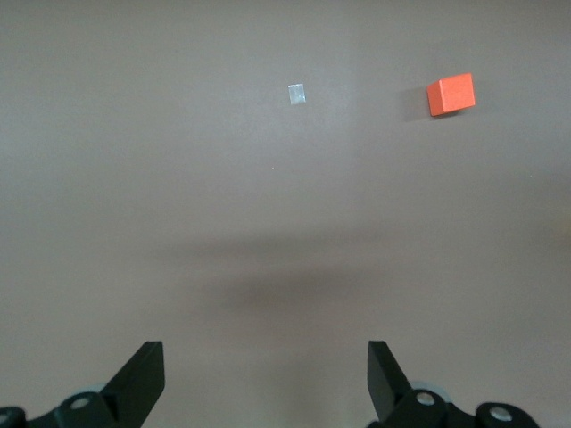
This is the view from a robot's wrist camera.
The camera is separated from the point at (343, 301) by 0.623m.
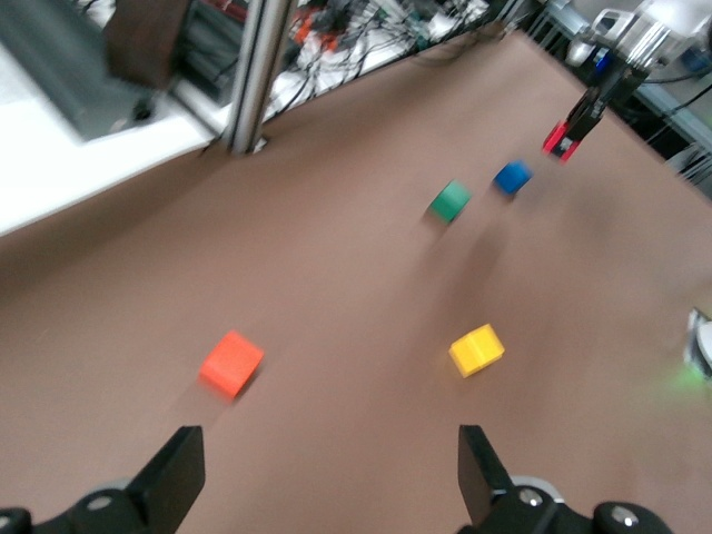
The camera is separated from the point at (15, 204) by 0.502m.
